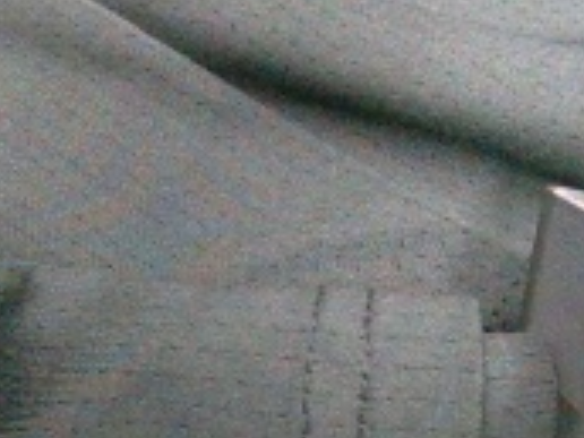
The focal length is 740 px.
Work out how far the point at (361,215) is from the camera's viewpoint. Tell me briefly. That's 11.4 cm.
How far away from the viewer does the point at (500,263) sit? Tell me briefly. The camera is 11.0 cm from the point at (500,263).
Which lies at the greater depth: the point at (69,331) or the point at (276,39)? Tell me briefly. My answer is the point at (276,39).
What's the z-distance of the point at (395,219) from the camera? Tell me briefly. It's about 11.4 cm away.
